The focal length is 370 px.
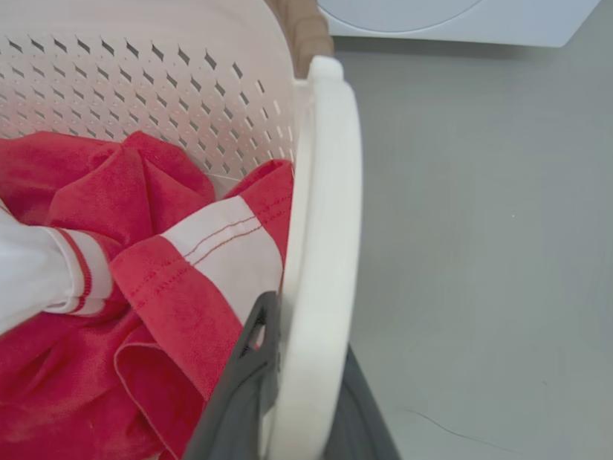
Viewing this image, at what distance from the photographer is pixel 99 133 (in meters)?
0.220

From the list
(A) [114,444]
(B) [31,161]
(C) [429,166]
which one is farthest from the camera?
(C) [429,166]

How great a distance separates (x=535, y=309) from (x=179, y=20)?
0.252 m

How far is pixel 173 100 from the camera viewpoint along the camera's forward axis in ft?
0.649

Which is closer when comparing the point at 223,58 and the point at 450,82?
the point at 223,58

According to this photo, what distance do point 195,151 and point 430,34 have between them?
178 millimetres

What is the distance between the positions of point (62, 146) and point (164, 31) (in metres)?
0.089

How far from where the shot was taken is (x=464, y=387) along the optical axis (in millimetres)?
220

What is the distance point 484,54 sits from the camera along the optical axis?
11.70 inches

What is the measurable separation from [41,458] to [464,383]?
22.3 centimetres

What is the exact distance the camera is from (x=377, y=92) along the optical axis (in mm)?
291

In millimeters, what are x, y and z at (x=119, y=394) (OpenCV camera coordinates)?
(-78, 69, 143)

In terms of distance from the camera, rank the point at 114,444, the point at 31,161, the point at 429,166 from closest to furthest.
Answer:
the point at 114,444 → the point at 31,161 → the point at 429,166

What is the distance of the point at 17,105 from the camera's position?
20.8 cm

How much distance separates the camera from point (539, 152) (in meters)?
0.270

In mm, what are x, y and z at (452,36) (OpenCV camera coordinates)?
(98, -130, 266)

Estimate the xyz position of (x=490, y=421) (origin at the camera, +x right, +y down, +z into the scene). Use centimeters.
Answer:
(10.9, 11.4, 21.2)

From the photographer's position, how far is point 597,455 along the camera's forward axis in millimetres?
200

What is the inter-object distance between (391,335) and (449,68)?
0.206m

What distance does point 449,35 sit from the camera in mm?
265

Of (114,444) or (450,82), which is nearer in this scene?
(114,444)

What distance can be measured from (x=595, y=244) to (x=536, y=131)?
0.288 ft
